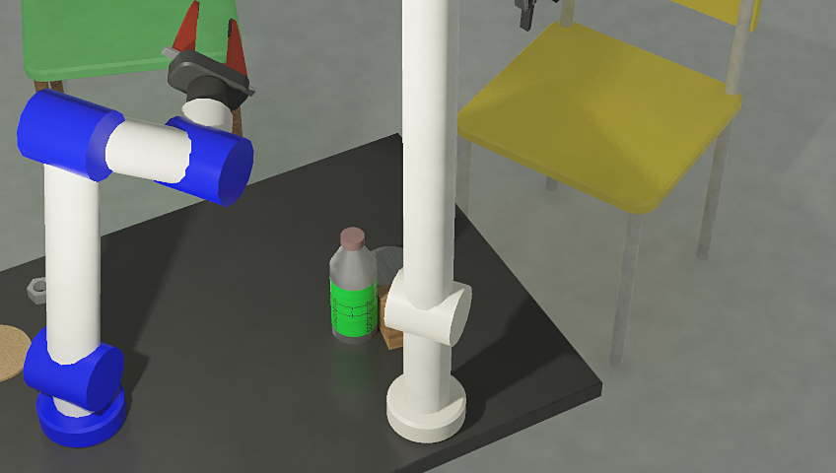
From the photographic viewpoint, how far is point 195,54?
2001 mm

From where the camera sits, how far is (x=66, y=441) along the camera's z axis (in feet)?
6.797

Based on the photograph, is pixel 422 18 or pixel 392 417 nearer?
pixel 422 18

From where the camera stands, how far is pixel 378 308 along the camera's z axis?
2.211 m

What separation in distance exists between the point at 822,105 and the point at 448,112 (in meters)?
2.465

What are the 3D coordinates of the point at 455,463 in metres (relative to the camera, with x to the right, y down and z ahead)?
(0.073, 0.436, 3.239)

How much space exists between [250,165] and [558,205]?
6.114 ft

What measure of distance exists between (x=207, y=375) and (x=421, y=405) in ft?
0.960

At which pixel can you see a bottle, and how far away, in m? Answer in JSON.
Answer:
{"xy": [353, 290], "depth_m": 2.137}

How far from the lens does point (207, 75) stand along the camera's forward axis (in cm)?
200.4

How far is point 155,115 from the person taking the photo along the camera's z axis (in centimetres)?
396.7

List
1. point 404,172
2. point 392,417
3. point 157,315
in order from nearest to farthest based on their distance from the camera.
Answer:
point 404,172, point 392,417, point 157,315

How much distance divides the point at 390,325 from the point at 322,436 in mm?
205

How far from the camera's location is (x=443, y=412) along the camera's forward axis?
82.00 inches

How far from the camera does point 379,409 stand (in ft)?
6.990

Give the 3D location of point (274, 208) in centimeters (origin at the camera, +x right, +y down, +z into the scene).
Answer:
(-20.3, -4.0, 239.3)

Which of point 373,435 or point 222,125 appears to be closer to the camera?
point 222,125

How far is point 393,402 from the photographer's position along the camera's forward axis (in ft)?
6.868
